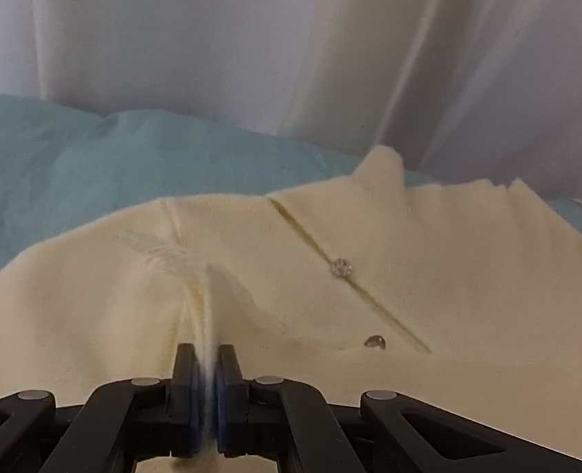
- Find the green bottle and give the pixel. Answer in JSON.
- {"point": null}
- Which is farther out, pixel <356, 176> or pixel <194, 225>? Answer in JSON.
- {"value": "pixel <356, 176>"}
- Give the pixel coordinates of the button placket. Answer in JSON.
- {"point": [345, 270]}
